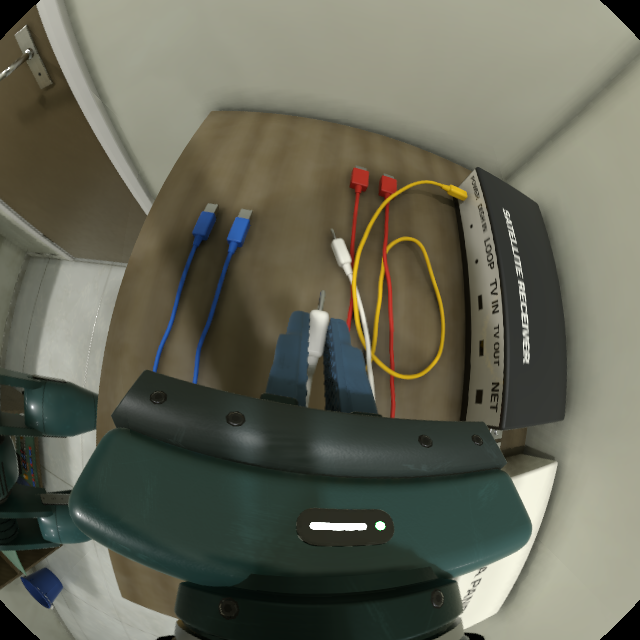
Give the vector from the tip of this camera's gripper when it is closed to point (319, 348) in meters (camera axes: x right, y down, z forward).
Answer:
(0.002, 0.011, -0.008)

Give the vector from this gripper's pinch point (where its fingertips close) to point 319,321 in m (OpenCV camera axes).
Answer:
(0.002, -0.005, -0.005)

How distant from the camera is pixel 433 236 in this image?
0.274m

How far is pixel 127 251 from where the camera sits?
32.71 inches

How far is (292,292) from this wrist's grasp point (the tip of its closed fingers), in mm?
88

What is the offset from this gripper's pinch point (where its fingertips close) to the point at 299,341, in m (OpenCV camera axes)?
(-0.007, 0.004, -0.037)

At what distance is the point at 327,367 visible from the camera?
0.122m

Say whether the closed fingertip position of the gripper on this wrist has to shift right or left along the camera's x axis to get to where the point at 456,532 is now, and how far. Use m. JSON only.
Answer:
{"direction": "right", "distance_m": 0.031}

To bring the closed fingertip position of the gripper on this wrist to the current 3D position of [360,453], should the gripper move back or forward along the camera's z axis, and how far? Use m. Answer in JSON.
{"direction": "back", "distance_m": 0.098}

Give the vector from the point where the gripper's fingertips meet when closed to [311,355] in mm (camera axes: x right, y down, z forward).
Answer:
(-3, 15, -8)

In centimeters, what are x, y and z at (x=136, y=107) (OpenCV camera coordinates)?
(-31.0, -35.9, 24.4)

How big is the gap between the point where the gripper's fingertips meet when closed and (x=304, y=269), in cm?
10.1

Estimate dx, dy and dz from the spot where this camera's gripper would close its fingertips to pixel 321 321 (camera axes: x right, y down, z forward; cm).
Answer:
(0.3, -0.5, -0.4)

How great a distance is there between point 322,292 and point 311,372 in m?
0.049

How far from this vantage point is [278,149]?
26.9 centimetres

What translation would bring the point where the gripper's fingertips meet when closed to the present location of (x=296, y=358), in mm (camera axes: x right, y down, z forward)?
(-8, 10, -48)

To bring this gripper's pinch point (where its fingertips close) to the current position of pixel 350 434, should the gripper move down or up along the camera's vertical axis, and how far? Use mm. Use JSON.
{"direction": "down", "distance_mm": 23}

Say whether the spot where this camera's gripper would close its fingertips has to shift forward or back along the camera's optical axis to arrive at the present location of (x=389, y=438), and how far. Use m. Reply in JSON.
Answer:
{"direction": "back", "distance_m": 0.092}
